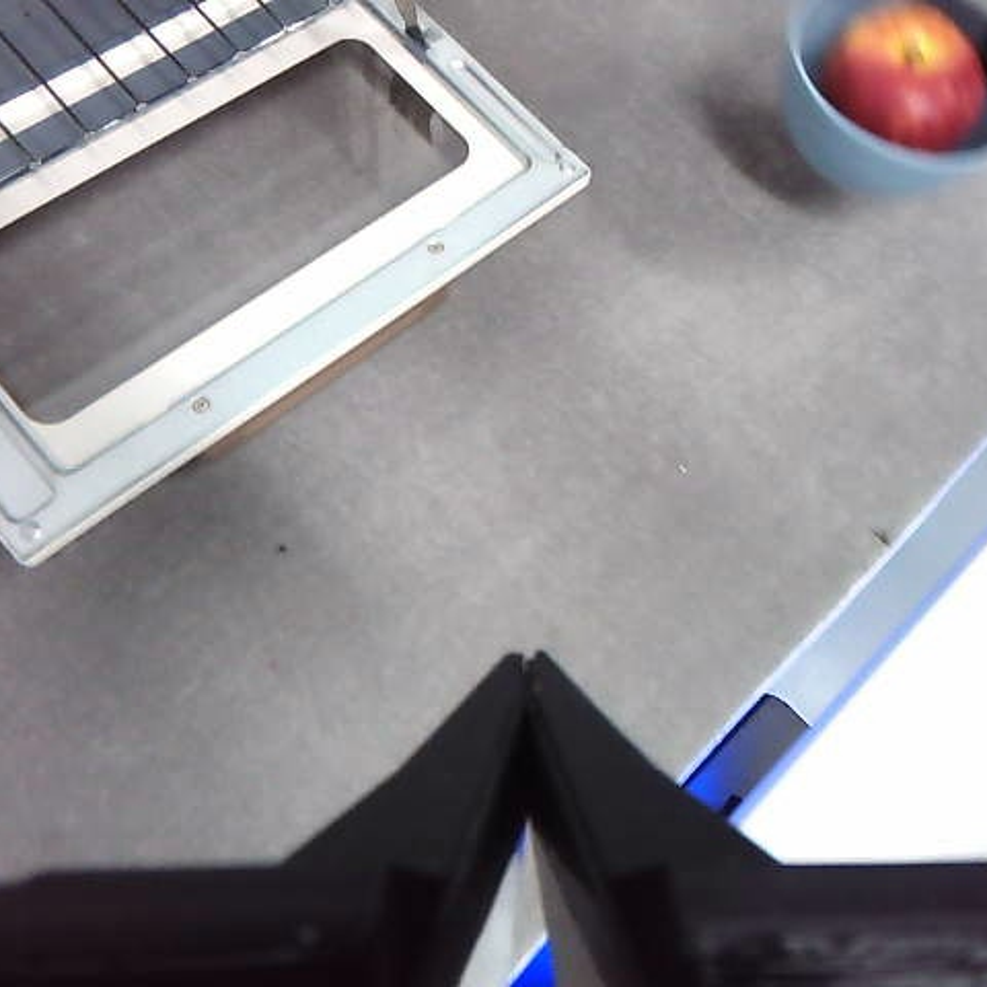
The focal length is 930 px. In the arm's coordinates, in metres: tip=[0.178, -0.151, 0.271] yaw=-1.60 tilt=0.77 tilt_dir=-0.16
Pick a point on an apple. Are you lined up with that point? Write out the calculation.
Apple: pixel (905, 72)
Spot straight below the gripper: (446, 837)
Offset right in the image: about 0.209 m
Offset up in the image: about 0.342 m
Image right, in the arm's axes = (cos(yaw), sin(yaw)) = (cos(-1.60), sin(-1.60)) = (-0.029, -1.000)
Image up, in the arm's axes = (-sin(yaw), cos(yaw)) = (1.000, -0.029)
Move = offset right * image right + offset up * image up = 0.209 * (-0.029, -1.000) + 0.342 * (1.000, -0.029) = (0.336, -0.219) m
Target = tip + move = (0.178, -0.151) + (0.336, -0.219) = (0.514, -0.370) m
Distance to move = sqrt(0.336^2 + (-0.219)^2) = 0.401 m
Lined up (within 0.02 m)? 0.401 >= 0.02, so no
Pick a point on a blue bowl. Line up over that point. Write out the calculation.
Blue bowl: pixel (842, 149)
Spot straight below the gripper: (446, 837)
Offset right in the image: about 0.182 m
Offset up in the image: about 0.312 m
Image right, in the arm's axes = (cos(yaw), sin(yaw)) = (cos(-1.60), sin(-1.60)) = (-0.029, -1.000)
Image up, in the arm's axes = (-sin(yaw), cos(yaw)) = (1.000, -0.029)
Move = offset right * image right + offset up * image up = 0.182 * (-0.029, -1.000) + 0.312 * (1.000, -0.029) = (0.307, -0.191) m
Target = tip + move = (0.178, -0.151) + (0.307, -0.191) = (0.485, -0.342) m
Distance to move = sqrt(0.307^2 + (-0.191)^2) = 0.362 m
Lined up before moving (within 0.02 m)? 0.362 >= 0.02, so no
